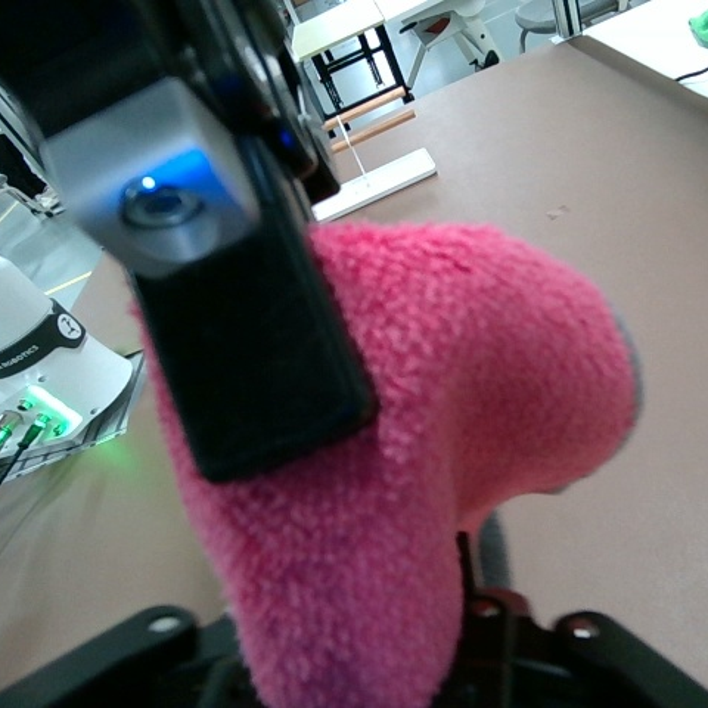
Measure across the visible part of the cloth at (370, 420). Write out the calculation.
True size ≈ 7.1 cm
Edges: (230, 610), (505, 238)
Size in pixels = sqrt((505 - 230)^2 + (610 - 238)^2) = 463 px
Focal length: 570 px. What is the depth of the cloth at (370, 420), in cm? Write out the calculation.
Depth = focal length * true size / size in pixels = 570 * 7.1 / 463 = 8.7 cm
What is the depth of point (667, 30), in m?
1.069
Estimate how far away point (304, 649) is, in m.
0.081
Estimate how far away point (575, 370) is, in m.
0.097
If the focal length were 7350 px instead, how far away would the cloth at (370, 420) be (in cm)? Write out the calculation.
Depth = focal length * true size / size in pixels = 7350 * 7.1 / 463 = 112.7 cm
